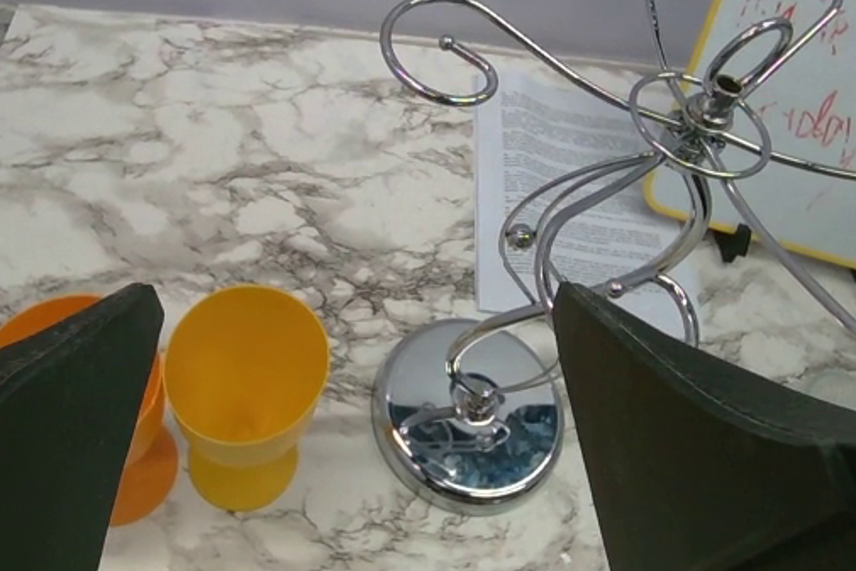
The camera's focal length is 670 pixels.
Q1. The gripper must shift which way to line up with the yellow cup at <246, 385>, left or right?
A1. left

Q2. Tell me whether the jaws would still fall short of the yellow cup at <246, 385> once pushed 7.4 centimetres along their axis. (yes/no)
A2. yes

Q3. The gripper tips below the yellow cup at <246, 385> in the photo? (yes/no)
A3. no

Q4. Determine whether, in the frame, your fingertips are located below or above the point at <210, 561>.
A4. above

